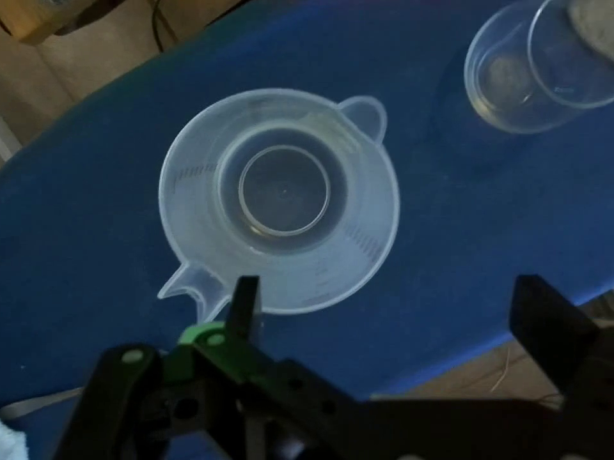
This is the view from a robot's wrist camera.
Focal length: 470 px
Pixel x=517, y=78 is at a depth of 0.364 m.
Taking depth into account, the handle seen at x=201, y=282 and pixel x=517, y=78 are 0.281 m apart.
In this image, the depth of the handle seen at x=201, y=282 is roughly 0.285 m.
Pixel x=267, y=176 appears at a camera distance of 0.379 m.
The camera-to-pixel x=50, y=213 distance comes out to 0.381 m.
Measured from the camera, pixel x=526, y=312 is 0.150 m away.
